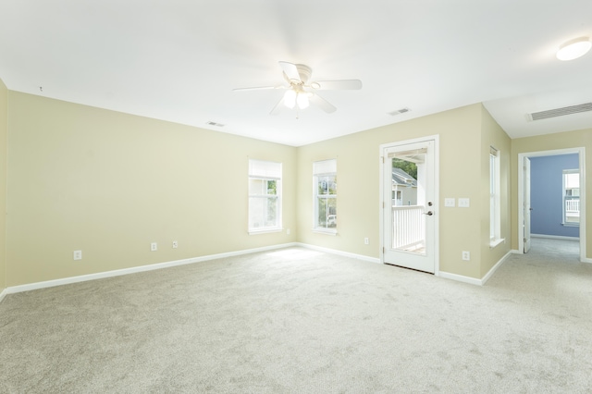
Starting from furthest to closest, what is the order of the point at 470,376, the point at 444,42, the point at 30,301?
the point at 30,301 > the point at 444,42 > the point at 470,376

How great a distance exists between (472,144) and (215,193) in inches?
168

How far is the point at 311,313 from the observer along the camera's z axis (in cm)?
257

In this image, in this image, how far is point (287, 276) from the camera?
3807 mm

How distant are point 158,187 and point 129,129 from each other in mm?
981

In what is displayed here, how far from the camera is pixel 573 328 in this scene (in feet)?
7.43

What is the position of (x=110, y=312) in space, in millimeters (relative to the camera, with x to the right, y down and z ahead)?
(-1906, 1183, 2600)

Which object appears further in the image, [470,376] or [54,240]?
[54,240]

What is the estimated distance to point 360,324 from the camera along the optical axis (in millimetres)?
2363

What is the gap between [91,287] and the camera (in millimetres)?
3285

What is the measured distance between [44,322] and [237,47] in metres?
3.10

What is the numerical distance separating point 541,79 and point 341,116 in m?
2.33

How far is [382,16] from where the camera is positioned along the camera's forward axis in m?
1.83

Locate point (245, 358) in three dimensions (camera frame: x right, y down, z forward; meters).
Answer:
(-0.37, 1.18, 1.86)

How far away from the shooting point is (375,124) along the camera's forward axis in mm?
4441

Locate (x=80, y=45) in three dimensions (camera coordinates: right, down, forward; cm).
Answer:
(-188, -132, 221)

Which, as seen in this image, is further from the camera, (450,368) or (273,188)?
(273,188)

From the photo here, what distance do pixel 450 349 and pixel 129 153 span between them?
465 cm

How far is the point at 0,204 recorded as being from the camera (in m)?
2.90

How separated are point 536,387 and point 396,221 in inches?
119

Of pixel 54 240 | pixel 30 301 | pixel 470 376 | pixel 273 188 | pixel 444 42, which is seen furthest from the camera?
pixel 273 188

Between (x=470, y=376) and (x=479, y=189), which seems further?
(x=479, y=189)

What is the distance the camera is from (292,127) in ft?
15.0
